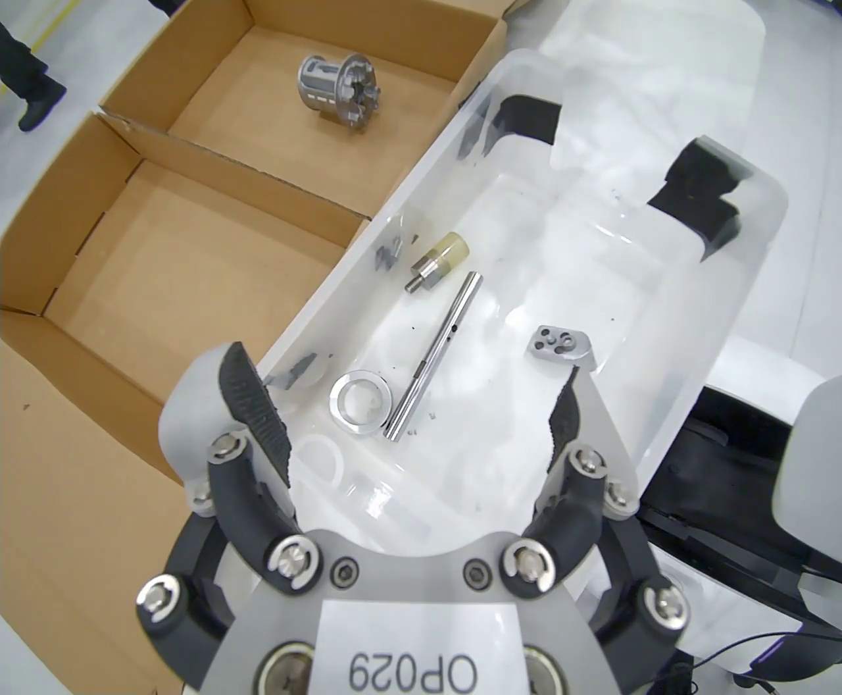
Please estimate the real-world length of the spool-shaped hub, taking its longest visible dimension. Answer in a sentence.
The true length of the spool-shaped hub, not its pixel size, is 3.0 inches.
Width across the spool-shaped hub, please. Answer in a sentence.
The estimated width of the spool-shaped hub is 2.1 inches.
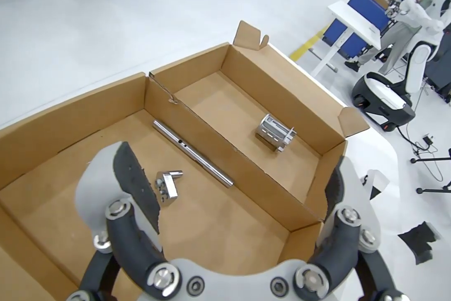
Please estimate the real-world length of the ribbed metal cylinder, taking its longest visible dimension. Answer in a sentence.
The true length of the ribbed metal cylinder, not its pixel size, is 2.5 inches.
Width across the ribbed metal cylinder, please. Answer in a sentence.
The estimated width of the ribbed metal cylinder is 1.6 inches.
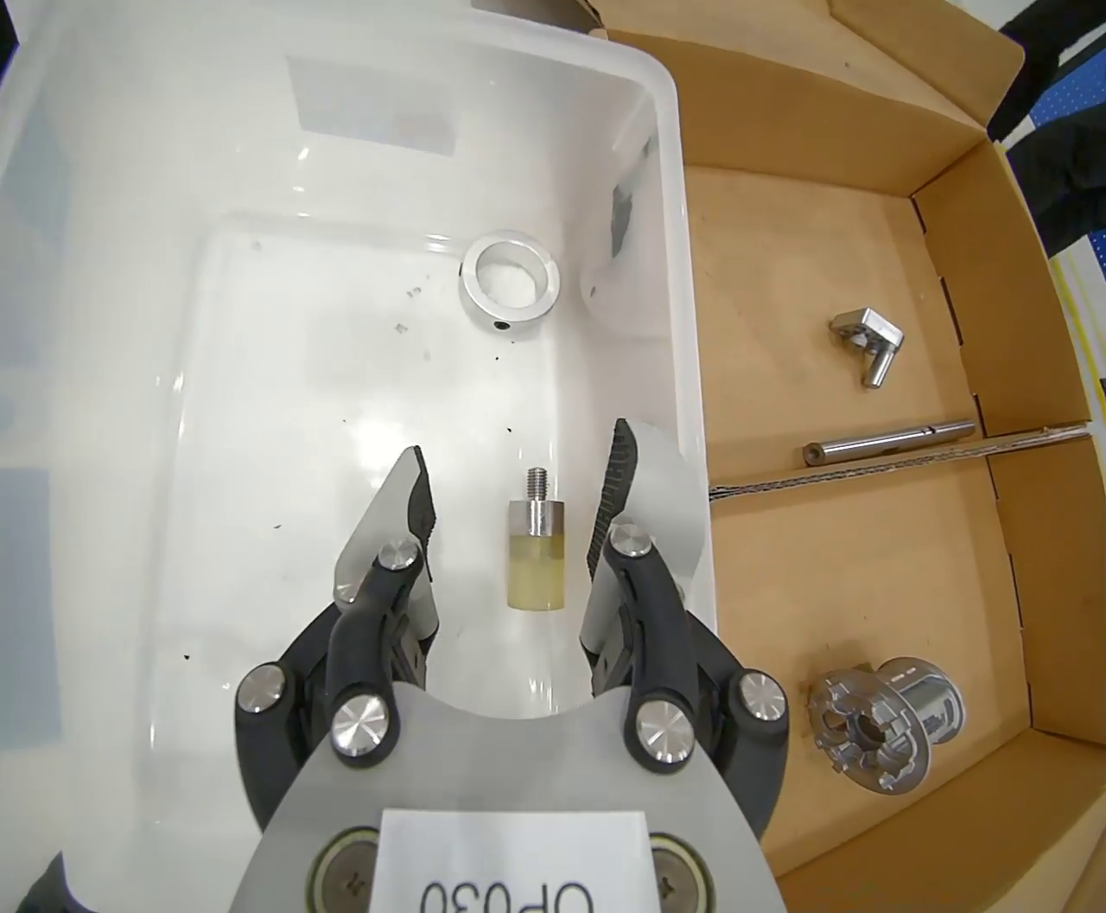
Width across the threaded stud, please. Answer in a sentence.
The estimated width of the threaded stud is 0.9 inches.
